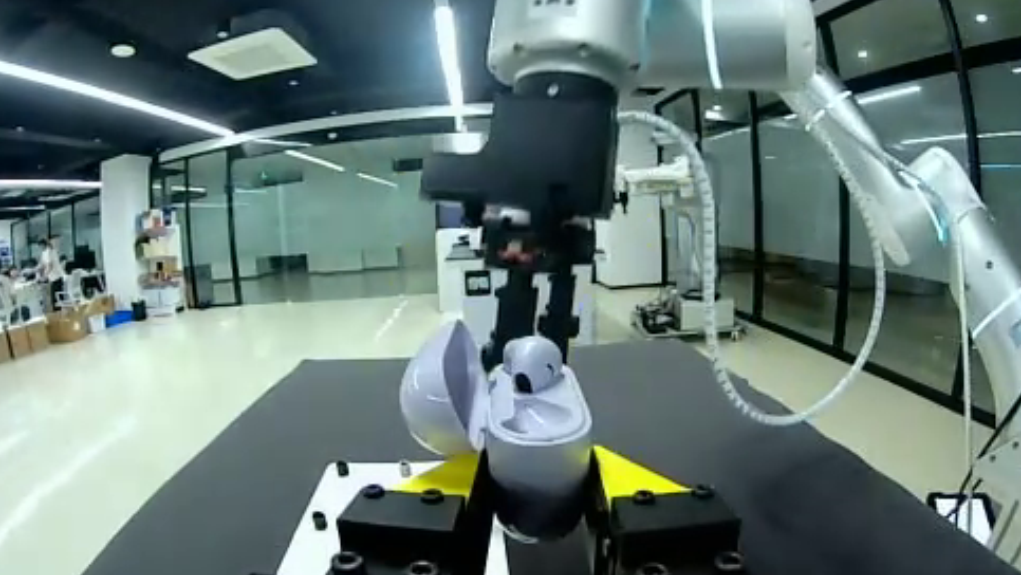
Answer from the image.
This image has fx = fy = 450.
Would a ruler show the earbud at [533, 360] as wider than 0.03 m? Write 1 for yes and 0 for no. 0
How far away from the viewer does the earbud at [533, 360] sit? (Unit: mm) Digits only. 113
